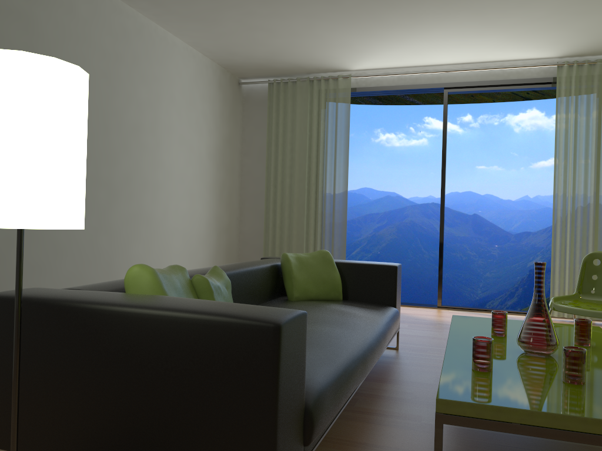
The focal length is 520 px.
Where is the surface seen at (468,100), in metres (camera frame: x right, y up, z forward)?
(3.72, 2.77, 11.56)

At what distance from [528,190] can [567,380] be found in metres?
10.1

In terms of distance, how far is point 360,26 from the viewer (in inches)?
180

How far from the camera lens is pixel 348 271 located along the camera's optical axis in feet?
12.0

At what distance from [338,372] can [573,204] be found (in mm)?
4240

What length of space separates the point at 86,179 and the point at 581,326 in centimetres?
334

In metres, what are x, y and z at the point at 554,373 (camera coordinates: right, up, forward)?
(0.95, -0.56, 1.96)

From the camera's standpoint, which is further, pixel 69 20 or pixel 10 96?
pixel 69 20

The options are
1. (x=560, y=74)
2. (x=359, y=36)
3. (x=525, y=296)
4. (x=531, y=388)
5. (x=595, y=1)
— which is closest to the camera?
(x=531, y=388)

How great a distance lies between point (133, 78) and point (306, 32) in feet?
5.23

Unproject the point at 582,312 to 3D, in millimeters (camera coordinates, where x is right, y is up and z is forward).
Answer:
(1732, -533, 3203)

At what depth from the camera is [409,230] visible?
11.8 m

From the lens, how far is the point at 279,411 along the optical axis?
1.36 m

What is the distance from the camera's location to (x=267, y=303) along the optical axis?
3.26 m

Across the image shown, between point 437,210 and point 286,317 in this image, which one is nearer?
point 286,317

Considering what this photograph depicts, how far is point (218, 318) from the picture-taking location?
4.58ft

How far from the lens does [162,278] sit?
187 centimetres

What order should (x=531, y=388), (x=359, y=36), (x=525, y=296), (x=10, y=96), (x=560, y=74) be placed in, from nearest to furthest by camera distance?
(x=10, y=96) → (x=531, y=388) → (x=359, y=36) → (x=560, y=74) → (x=525, y=296)

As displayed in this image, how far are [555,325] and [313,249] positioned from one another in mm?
3358

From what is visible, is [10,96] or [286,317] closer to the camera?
[10,96]

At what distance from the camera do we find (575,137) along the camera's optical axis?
521 centimetres

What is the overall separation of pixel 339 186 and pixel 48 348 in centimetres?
461

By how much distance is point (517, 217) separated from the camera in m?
11.2
